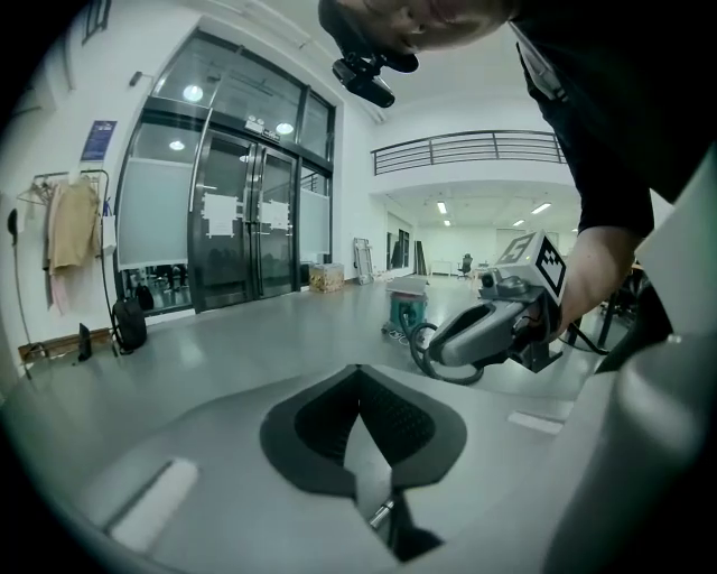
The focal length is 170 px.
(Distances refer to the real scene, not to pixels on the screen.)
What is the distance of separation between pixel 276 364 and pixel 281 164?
2.84 meters

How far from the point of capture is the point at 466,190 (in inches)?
121.21

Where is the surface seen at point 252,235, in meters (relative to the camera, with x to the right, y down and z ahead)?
(-1.482, -0.663, 2.088)

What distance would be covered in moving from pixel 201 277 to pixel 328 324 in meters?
1.67

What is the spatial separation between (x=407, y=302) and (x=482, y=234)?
696.7 cm

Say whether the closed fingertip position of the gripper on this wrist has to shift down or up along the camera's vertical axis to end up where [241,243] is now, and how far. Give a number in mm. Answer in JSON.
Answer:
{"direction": "up", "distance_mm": 586}

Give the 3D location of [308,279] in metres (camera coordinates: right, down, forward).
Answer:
(-0.911, -0.070, 2.981)

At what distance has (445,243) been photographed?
682.5 centimetres

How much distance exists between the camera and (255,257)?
216.5cm

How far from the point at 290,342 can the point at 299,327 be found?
276 mm

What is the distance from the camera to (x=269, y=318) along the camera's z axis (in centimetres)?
161.8

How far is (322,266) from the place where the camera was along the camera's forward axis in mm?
2736

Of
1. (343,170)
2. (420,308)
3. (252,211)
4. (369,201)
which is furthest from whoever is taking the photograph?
(369,201)

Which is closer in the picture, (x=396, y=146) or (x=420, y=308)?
(x=420, y=308)

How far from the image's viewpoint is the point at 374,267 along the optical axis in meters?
4.30

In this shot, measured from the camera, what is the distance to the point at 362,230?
3765 mm

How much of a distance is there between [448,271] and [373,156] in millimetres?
5438

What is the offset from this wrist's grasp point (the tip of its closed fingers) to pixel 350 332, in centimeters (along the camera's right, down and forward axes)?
(-8.6, 36.6, 130.6)

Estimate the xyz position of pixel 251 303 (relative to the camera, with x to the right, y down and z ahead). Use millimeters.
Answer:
(-1481, 272, 2096)

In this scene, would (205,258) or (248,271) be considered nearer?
(205,258)

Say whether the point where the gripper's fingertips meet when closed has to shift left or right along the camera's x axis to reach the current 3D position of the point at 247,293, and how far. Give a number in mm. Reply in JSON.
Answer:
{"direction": "left", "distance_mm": 1565}

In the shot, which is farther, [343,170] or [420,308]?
[343,170]

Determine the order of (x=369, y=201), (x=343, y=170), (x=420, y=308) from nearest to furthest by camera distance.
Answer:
(x=420, y=308)
(x=343, y=170)
(x=369, y=201)

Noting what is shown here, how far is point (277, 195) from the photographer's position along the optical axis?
2290 millimetres

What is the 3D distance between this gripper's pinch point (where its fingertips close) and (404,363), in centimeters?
101.1

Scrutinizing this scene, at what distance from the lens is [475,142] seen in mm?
2463

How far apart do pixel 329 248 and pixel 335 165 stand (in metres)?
1.76
